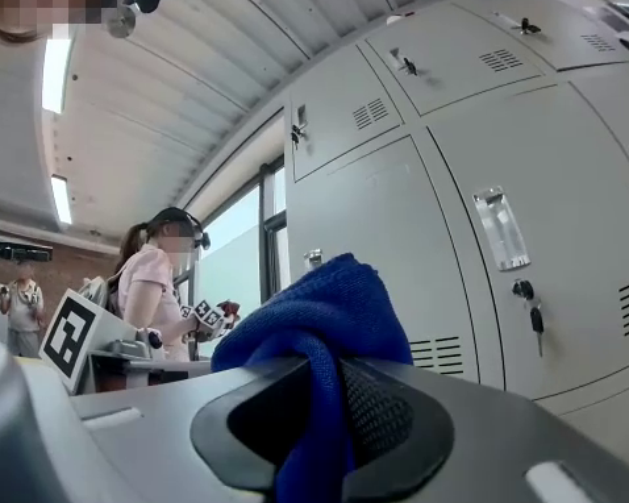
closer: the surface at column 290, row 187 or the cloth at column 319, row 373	cloth at column 319, row 373
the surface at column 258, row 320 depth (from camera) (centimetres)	10
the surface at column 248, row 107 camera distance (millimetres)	1552
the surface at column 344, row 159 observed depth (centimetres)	37
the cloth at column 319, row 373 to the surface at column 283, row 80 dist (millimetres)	1956
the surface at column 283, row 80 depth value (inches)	53
